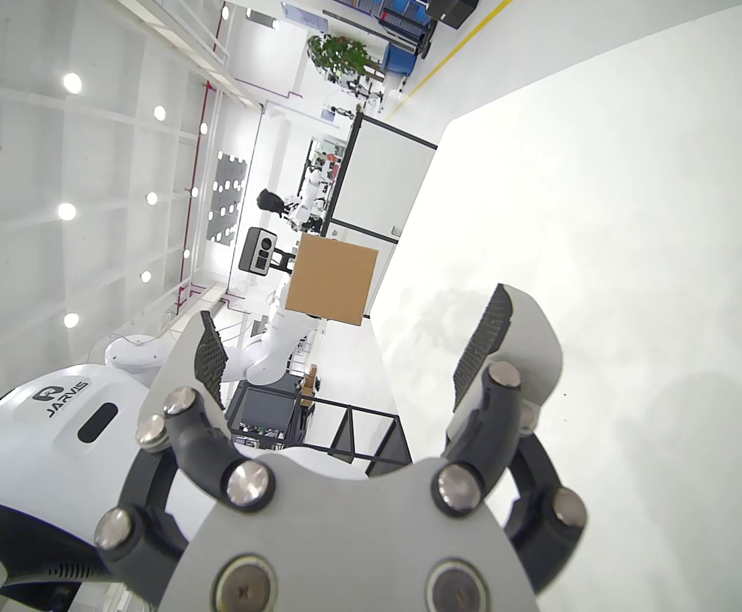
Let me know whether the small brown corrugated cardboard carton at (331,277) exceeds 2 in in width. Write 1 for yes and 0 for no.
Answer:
1
